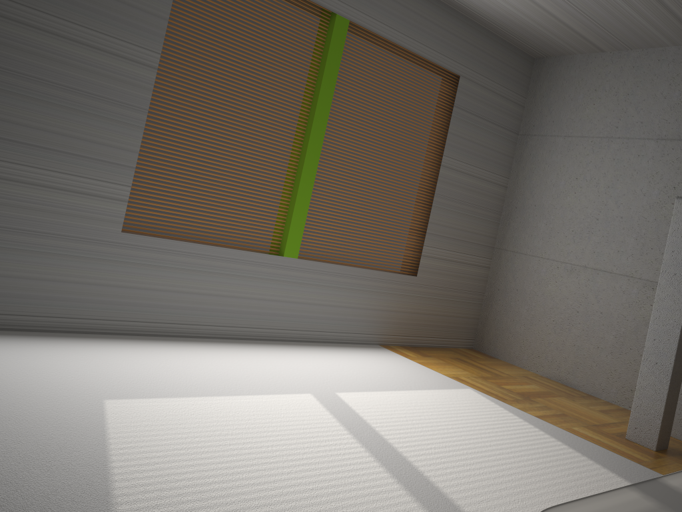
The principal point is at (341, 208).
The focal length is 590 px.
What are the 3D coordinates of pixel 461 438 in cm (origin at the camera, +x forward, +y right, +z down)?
(328, 67, 128)

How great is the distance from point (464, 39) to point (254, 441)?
13.8 ft

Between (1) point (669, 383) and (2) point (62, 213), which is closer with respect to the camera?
(2) point (62, 213)

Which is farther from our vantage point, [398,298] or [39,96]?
[398,298]

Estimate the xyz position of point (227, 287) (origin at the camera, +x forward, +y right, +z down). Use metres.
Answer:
(4.29, -0.83, 0.57)

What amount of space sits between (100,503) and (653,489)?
5.43 ft

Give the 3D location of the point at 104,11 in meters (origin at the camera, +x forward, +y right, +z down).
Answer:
(3.53, -1.42, -1.19)

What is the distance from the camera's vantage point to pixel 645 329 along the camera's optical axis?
493 centimetres

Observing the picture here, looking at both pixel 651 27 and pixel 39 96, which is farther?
pixel 651 27

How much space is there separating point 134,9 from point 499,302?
436 cm

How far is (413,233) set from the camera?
226 inches

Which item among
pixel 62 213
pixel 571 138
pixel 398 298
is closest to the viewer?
pixel 62 213

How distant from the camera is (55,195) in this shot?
3.49 meters

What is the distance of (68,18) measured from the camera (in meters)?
3.42

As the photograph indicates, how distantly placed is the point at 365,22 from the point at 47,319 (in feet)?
10.4

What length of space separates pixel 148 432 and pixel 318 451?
2.45 feet

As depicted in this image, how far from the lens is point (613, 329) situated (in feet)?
16.8

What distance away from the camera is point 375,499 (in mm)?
2333

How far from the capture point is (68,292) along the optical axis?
3609 mm

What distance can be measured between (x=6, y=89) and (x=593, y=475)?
3.83 meters

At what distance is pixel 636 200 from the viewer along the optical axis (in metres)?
5.17

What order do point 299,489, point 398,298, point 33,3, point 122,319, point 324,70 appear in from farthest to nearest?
point 398,298 > point 324,70 > point 122,319 > point 33,3 > point 299,489

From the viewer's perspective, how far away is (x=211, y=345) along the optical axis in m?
4.07
